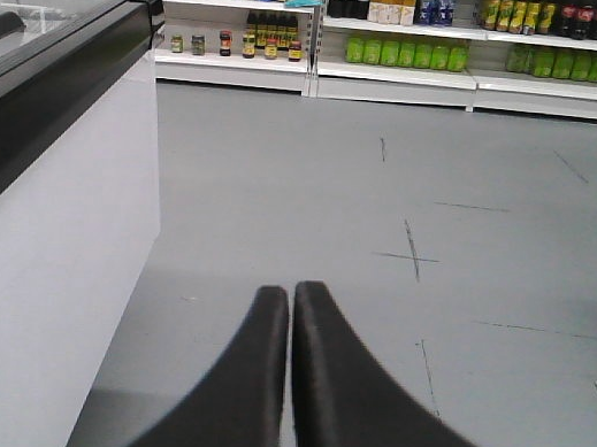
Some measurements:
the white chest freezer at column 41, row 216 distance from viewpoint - 0.6 m
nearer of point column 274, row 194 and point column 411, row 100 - point column 274, row 194
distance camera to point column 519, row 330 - 1.6 m
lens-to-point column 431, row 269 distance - 1.8 m
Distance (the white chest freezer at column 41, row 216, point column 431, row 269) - 1.4 m
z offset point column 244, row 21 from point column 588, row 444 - 2.1 m
